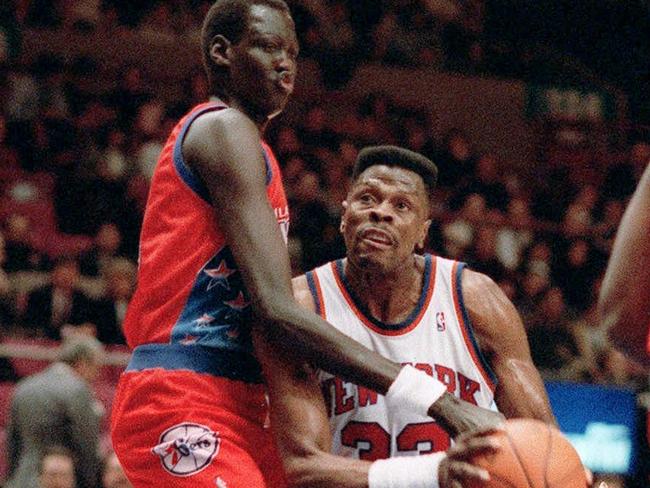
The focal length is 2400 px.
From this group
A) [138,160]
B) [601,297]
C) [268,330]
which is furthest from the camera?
[138,160]

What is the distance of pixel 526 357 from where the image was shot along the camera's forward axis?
23.5ft

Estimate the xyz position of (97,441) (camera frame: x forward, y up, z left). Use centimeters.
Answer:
(1405, -116, 133)

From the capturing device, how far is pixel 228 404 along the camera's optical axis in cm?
621

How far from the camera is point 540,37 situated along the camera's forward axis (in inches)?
1287

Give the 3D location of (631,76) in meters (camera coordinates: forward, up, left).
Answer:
(32.25, 2.25, -4.13)

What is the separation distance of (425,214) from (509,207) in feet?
54.8

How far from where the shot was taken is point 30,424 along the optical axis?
44.7ft

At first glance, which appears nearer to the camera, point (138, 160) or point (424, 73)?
point (138, 160)

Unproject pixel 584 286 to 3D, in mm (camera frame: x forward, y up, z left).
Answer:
(22125, -392, -2396)

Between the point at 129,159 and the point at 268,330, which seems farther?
the point at 129,159

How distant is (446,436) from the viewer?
6941mm

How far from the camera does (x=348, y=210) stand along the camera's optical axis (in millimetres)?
7309

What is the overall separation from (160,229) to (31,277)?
425 inches

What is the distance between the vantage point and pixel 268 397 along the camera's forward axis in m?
6.41

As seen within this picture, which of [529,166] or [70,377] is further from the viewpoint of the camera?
[529,166]

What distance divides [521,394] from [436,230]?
47.0 feet

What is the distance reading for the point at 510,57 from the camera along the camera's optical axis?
31.5m

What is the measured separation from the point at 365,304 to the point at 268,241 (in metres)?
1.31

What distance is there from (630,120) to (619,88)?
1540 millimetres

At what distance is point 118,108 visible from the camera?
22.9 metres

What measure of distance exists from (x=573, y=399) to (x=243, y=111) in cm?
1003

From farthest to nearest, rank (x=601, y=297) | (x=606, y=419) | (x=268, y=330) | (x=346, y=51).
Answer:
1. (x=346, y=51)
2. (x=606, y=419)
3. (x=268, y=330)
4. (x=601, y=297)
